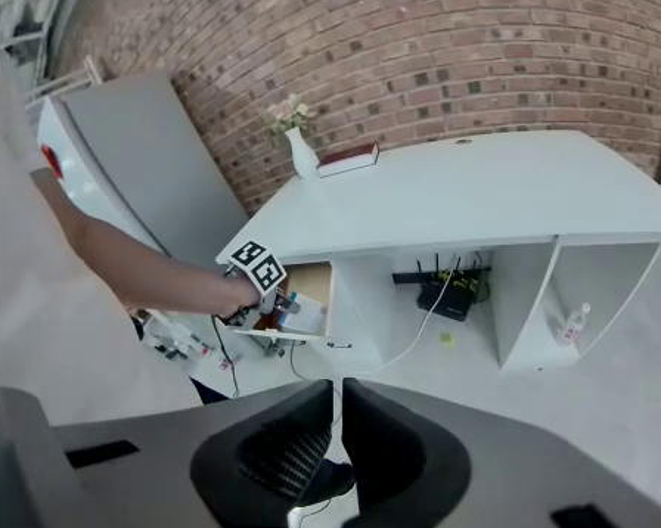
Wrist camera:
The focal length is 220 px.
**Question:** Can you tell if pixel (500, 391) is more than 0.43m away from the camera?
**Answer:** yes

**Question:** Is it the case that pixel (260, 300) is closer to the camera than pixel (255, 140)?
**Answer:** yes

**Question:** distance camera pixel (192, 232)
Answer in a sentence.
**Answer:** Its depth is about 0.981m.

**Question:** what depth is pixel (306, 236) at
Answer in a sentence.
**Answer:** The depth is 0.609m.

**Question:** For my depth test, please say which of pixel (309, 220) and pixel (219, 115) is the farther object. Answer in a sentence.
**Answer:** Pixel (219, 115) is further.

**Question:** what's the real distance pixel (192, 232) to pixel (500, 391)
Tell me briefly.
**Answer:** About 1.603m, straight-line.

